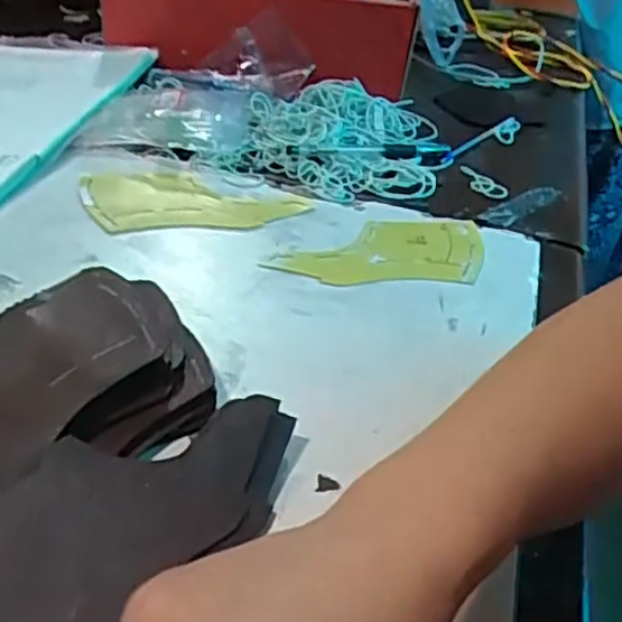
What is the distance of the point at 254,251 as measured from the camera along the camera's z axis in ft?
1.549

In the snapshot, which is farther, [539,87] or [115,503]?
[539,87]

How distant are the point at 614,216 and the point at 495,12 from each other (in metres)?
0.566

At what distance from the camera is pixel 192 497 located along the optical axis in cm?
30.4

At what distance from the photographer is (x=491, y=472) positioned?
0.233m

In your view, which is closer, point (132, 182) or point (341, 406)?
point (341, 406)

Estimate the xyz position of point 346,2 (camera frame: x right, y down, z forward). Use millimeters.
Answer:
(32, -271, 640)

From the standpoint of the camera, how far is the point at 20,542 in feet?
0.908

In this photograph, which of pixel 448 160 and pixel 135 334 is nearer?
pixel 135 334

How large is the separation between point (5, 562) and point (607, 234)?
52.02 inches

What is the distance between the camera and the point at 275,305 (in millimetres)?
432

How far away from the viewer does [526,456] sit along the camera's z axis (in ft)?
0.793

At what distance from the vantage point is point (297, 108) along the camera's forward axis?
612 millimetres

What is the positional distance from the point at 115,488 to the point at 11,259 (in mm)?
207

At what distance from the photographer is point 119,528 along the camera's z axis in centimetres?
28.7

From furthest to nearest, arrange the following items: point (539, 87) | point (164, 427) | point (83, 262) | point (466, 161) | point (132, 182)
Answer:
1. point (539, 87)
2. point (466, 161)
3. point (132, 182)
4. point (83, 262)
5. point (164, 427)

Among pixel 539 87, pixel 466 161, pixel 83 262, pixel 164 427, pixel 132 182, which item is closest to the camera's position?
pixel 164 427

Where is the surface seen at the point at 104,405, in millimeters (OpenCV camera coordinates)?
(-92, 42, 332)

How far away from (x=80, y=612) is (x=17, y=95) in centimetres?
47.2

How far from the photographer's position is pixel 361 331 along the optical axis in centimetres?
41.5

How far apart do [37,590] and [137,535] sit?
0.039 metres

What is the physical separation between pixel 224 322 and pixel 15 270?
0.134 metres

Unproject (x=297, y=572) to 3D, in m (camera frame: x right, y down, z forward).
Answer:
(-0.004, 0.069, 0.197)
